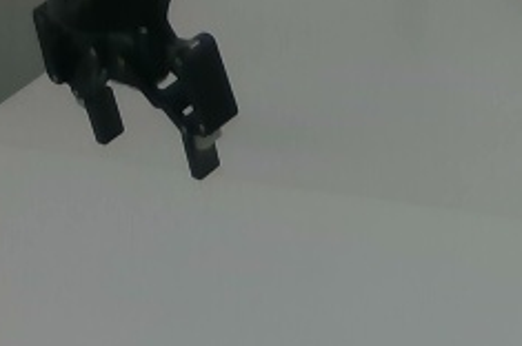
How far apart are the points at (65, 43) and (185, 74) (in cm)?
12.5
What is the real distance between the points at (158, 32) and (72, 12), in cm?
5.4
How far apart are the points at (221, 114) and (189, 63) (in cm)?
4.4
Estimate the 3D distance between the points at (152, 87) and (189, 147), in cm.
4.8
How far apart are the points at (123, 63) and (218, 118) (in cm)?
6.9
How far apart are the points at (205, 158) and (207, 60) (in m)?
0.074
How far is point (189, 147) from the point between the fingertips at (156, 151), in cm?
5.7
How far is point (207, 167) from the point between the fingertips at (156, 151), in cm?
5.8
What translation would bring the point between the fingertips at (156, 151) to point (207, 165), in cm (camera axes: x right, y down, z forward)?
4.0, 1.2, -4.1
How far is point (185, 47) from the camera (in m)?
0.825
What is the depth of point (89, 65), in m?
0.881
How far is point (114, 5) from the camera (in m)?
0.814
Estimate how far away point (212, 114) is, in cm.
85.2
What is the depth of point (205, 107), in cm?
84.3
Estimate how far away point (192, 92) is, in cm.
83.8
